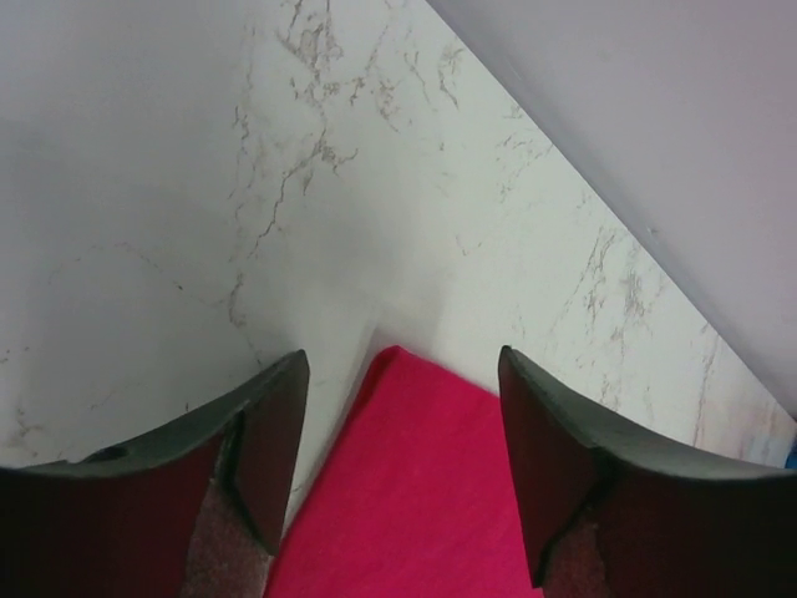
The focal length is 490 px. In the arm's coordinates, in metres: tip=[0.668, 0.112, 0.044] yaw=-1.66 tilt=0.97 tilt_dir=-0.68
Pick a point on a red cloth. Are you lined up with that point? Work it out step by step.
Red cloth: at (407, 513)
Going straight down, the gripper lands at: (358, 349)
Offset right in the image ≈ 0.023 m
Offset up in the image ≈ -0.070 m
Image right, in the arm's axes = (cos(yaw), sin(yaw)) = (cos(-1.66), sin(-1.66)) = (-0.089, -0.996)
Image up, in the arm's axes = (-sin(yaw), cos(yaw)) = (0.996, -0.089)
Move = offset right · image right + offset up · image up = 0.023 · (-0.089, -0.996) + (-0.070) · (0.996, -0.089) = (-0.072, -0.017) m
Goal = tip + move = (0.668, 0.112) + (-0.072, -0.017) = (0.596, 0.095) m
Length of the move = √((-0.072)² + (-0.017)²) = 0.074 m
Lined up (within 0.02 m)? 0.074 ≥ 0.02, so no
